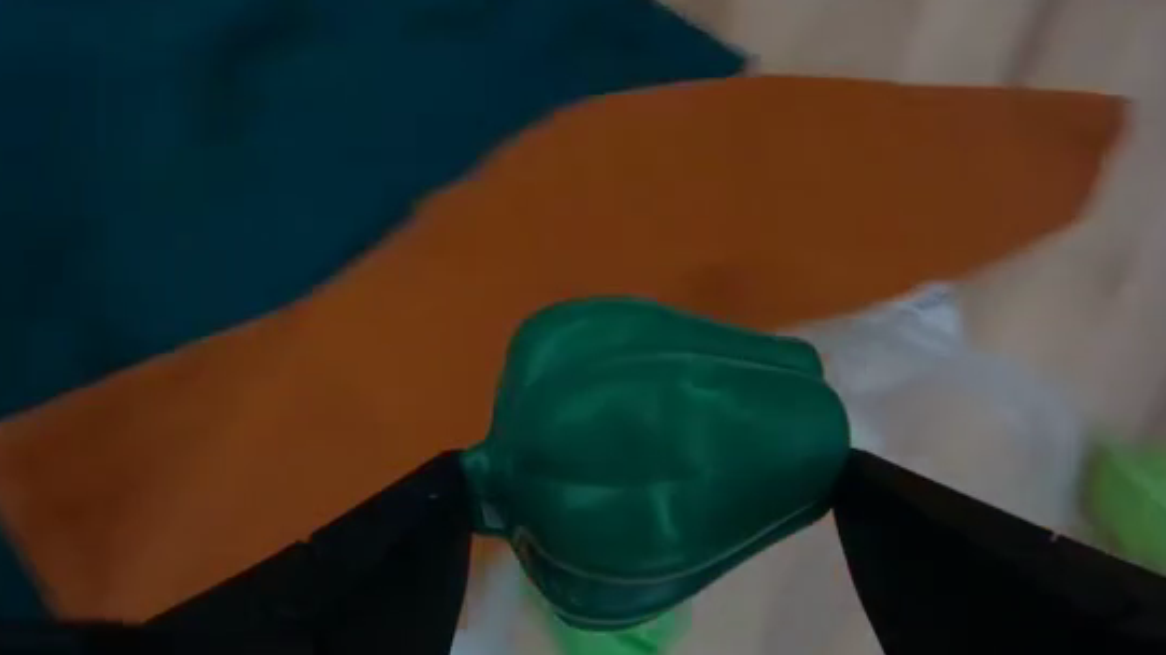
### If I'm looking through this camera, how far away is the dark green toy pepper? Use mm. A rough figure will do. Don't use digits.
eighty-six millimetres

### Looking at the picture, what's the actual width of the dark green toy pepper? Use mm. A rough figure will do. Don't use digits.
forty-nine millimetres

